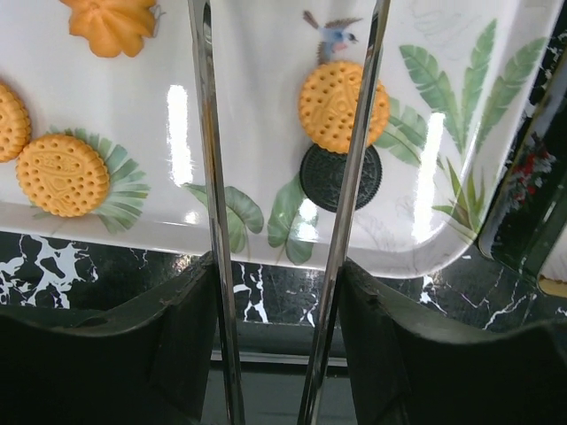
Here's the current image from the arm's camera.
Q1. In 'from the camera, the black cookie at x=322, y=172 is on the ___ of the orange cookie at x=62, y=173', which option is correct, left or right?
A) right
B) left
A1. A) right

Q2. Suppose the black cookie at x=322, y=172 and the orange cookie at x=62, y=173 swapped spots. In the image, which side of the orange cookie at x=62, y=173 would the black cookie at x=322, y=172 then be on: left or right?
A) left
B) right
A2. A) left

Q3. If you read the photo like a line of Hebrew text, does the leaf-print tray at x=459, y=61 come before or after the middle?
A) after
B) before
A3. B) before

